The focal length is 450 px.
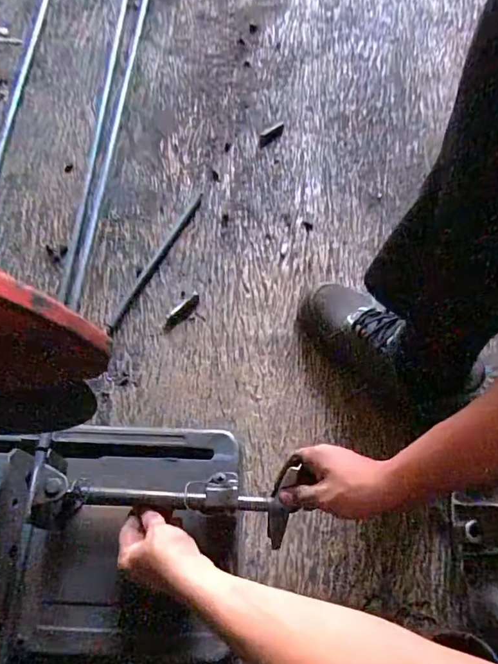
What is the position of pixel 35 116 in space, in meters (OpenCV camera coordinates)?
(-0.390, -0.381, 0.882)

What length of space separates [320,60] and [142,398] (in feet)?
2.47

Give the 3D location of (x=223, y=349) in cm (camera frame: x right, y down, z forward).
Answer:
(-3.8, 3.1, 67.3)

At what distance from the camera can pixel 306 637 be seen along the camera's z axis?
10.65 inches

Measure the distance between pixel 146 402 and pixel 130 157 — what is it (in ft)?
1.49

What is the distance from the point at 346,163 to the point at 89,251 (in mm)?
467

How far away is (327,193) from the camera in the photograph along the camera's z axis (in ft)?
2.68

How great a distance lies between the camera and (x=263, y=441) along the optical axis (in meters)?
0.61

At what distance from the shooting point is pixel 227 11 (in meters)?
1.03

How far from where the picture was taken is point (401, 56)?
38.48 inches

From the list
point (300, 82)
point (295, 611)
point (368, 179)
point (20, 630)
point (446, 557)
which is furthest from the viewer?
point (300, 82)

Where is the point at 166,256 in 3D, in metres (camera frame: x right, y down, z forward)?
(-0.134, -0.115, 0.749)

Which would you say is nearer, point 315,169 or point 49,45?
point 315,169

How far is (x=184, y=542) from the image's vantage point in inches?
15.94

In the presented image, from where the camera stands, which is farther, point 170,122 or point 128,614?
point 170,122

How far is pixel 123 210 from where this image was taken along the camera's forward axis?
0.78 meters

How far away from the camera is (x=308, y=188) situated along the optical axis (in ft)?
2.68

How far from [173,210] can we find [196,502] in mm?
495

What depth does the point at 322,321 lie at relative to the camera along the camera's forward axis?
0.67 metres

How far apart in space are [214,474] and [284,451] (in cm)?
13.0

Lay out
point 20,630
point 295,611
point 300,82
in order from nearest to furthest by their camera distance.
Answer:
point 295,611 → point 20,630 → point 300,82

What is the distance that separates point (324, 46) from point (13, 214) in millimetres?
676

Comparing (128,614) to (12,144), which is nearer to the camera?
(128,614)
